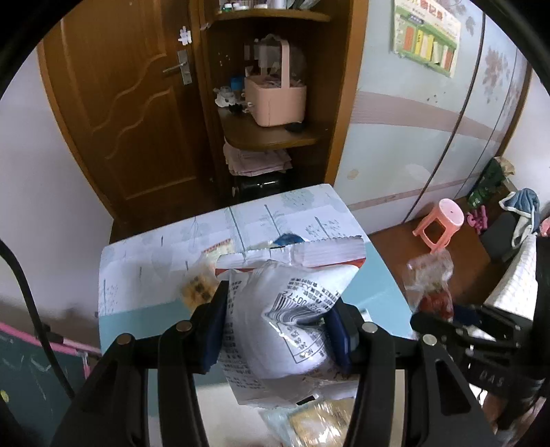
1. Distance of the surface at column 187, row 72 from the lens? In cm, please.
Around 74.0 cm
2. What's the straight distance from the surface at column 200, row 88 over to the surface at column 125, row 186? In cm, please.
Around 79.1 cm
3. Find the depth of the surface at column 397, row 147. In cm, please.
Around 70.8 cm
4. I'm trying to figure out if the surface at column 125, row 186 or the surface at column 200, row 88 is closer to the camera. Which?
The surface at column 200, row 88
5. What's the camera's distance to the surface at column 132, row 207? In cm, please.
Around 126.5 cm
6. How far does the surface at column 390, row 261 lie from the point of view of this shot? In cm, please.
Around 118.2 cm
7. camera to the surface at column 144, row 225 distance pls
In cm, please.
Around 130.2 cm
